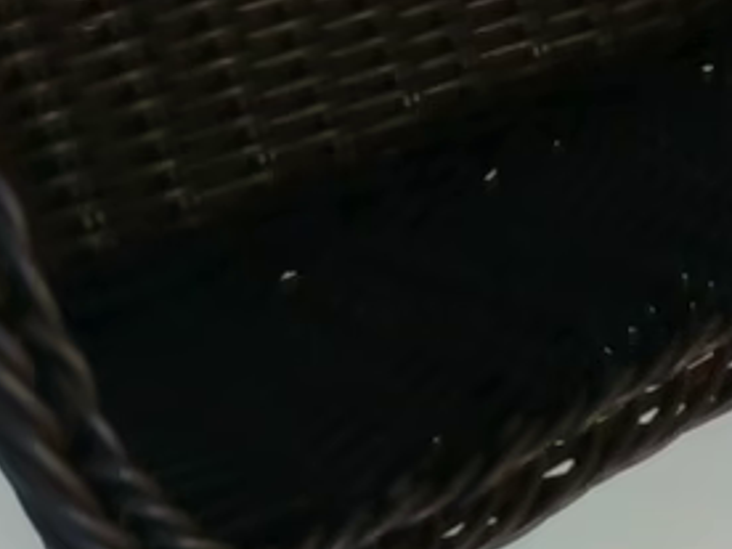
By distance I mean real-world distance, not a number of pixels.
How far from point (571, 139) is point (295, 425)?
0.090 meters

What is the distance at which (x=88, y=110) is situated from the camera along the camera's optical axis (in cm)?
20.1

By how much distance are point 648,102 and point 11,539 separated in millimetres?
133

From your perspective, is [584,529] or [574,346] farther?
[584,529]

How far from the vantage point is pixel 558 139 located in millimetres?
240

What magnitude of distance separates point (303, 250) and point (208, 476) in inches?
2.40

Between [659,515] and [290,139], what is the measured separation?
129 millimetres

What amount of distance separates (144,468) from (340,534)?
0.024 metres

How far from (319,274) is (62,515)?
0.079m

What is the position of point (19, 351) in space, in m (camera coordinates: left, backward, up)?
(0.035, -0.138, -0.008)

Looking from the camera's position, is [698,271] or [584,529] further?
[584,529]

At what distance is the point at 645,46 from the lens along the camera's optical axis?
252 mm

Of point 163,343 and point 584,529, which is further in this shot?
point 584,529

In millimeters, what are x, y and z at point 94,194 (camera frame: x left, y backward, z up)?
(40, -201, 12)

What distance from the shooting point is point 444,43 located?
0.232 meters

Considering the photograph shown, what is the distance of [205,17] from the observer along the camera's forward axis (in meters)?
0.210

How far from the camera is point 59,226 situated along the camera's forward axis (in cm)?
19.9

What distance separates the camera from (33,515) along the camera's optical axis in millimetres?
140

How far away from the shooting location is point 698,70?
25.5 centimetres

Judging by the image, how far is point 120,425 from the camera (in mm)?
145

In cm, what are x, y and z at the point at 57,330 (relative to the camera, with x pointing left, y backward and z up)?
(3.2, -14.0, -0.6)
